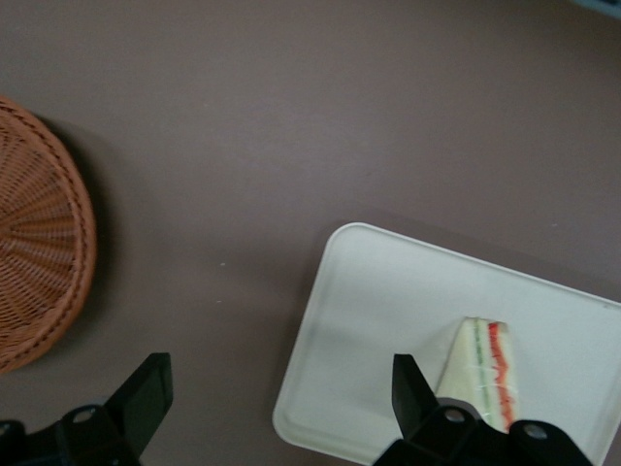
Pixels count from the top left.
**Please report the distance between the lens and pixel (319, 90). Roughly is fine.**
40 cm

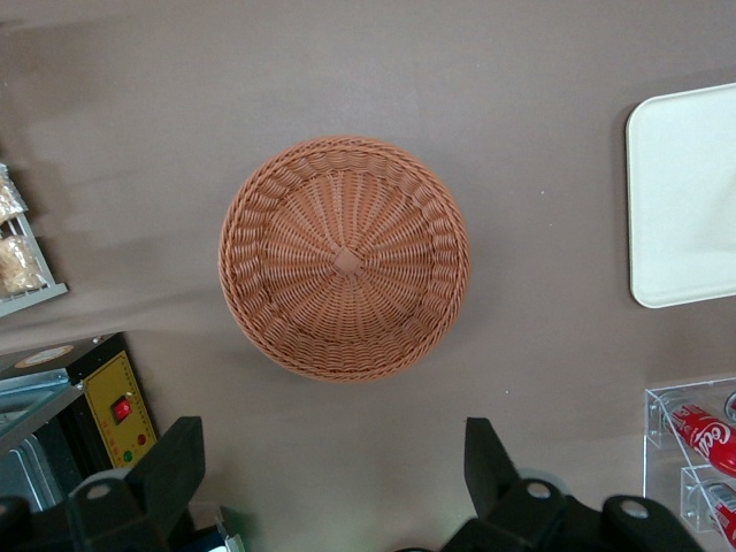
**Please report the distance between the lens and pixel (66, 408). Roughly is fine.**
47 cm

